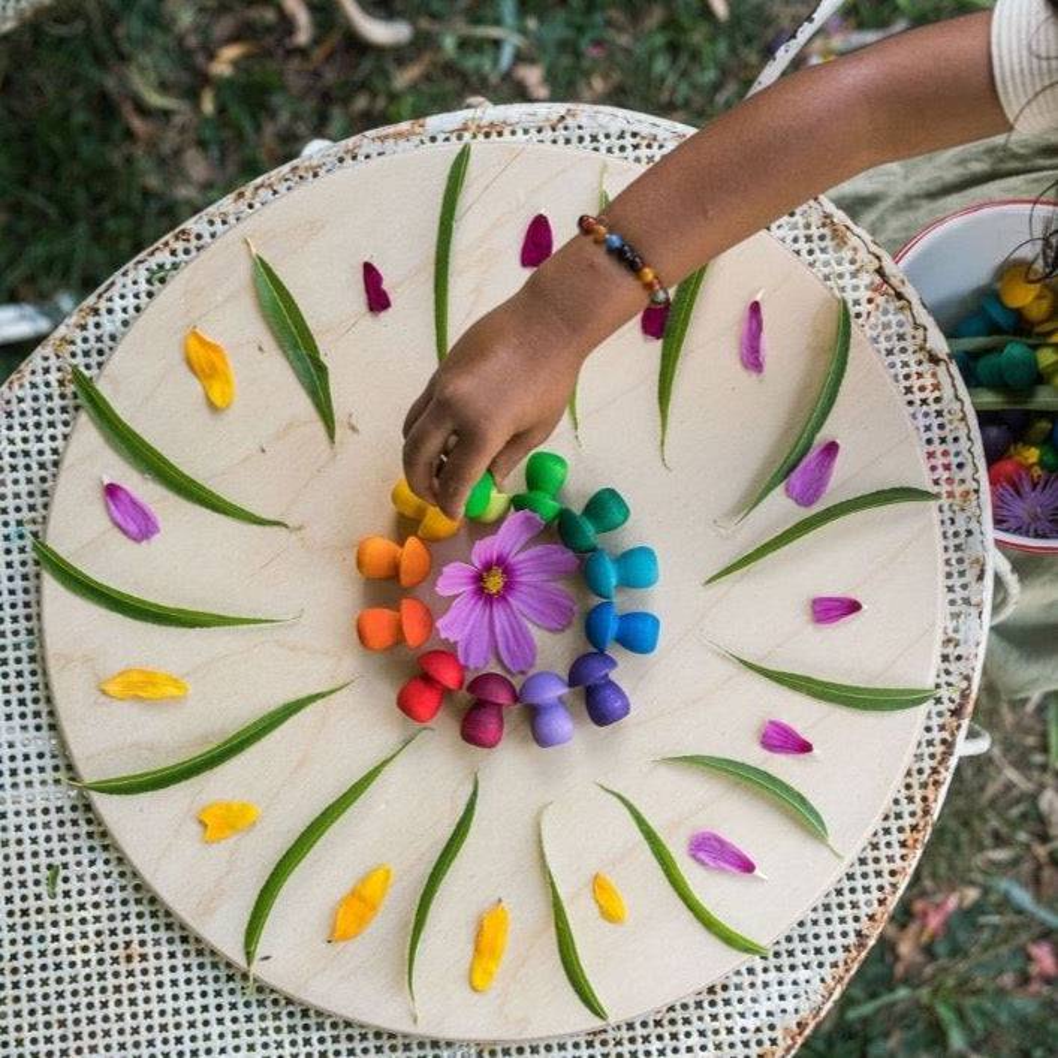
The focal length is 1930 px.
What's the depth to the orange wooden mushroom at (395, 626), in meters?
0.814 m
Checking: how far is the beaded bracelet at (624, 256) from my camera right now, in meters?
0.727 m
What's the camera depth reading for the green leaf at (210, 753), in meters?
0.811 m
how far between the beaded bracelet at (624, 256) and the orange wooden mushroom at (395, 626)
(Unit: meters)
0.192 m
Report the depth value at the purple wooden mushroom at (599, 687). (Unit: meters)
0.804 m
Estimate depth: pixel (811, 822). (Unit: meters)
0.813 m
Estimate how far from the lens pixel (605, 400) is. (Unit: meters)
0.835 m
